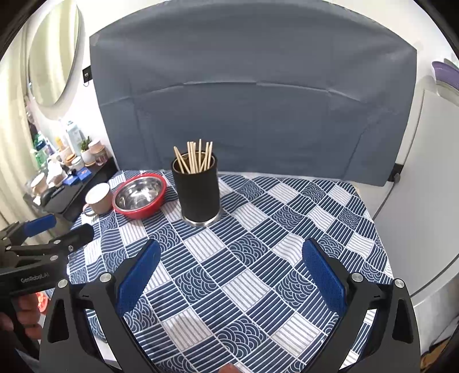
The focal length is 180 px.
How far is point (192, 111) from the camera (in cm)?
49.4
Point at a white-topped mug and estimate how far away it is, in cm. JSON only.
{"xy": [99, 197], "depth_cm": 45.3}
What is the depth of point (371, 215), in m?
0.65
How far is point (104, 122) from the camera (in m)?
0.55
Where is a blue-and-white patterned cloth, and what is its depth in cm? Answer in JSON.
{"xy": [230, 293], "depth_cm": 31.9}
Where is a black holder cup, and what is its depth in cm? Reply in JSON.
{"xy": [198, 190], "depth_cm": 39.0}
